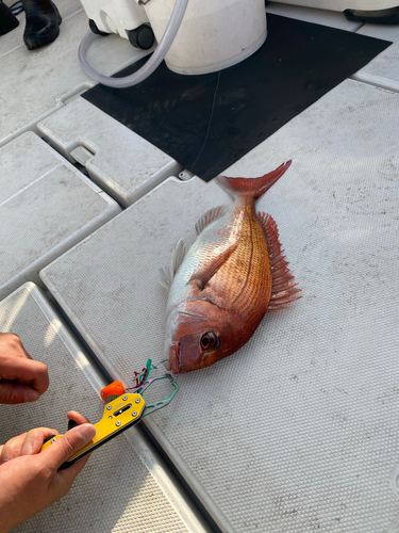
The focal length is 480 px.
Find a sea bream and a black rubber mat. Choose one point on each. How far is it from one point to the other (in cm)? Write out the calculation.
Sea bream: pixel (225, 278), depth ~ 85.3 cm
Black rubber mat: pixel (236, 94), depth ~ 131.2 cm
Difference across the image ~ 49.8 cm
Depth difference = 131.2 - 85.3 = 45.9 cm
Total distance = sqrt(difference across the image**2 + depth difference**2) = sqrt(49.8**2 + 45.9**2) = 67.7 cm
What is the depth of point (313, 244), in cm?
92.0
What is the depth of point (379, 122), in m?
1.082
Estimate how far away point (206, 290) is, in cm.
85.1
